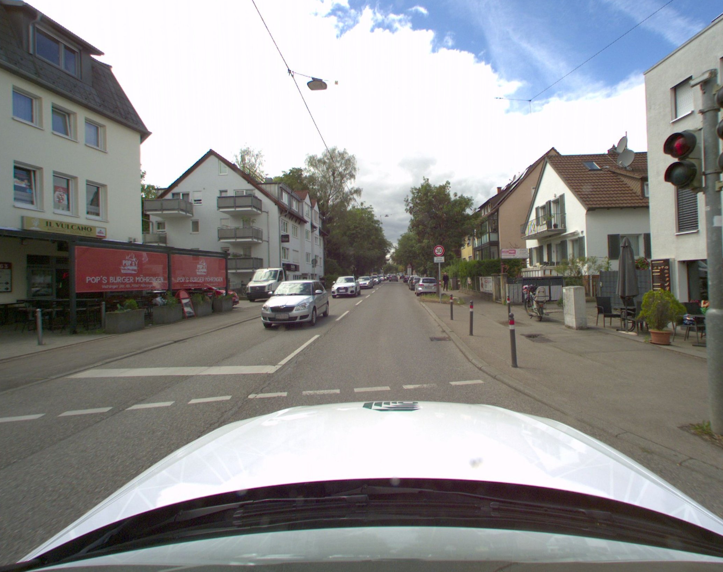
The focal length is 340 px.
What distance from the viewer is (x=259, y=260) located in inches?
1210

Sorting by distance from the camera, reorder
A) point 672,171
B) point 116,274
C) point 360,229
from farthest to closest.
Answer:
point 360,229
point 116,274
point 672,171

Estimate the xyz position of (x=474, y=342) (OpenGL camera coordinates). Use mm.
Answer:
(2572, -1244, -7492)

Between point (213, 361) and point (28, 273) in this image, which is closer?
point (213, 361)

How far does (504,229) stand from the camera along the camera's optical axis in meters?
31.0

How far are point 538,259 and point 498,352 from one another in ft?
69.8

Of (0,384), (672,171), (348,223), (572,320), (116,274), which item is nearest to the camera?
(672,171)

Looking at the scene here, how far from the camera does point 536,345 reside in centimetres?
700

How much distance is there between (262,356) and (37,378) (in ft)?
11.5

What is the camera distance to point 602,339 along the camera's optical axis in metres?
7.24

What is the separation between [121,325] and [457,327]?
9748 mm

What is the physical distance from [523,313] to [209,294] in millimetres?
13301

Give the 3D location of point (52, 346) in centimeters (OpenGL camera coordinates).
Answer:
(-743, -142, -881)

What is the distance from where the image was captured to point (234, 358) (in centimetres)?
684

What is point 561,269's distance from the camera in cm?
1582

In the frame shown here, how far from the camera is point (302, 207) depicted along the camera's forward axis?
38370 mm

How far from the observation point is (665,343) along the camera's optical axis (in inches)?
258

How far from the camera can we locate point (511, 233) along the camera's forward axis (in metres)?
31.0

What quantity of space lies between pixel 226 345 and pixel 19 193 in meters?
12.2

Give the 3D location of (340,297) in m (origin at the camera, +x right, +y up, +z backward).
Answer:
(-1.48, -0.80, -25.76)

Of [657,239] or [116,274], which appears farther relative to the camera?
[116,274]

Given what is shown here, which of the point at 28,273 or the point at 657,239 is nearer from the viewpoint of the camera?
the point at 657,239

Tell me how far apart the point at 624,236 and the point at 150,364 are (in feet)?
70.8
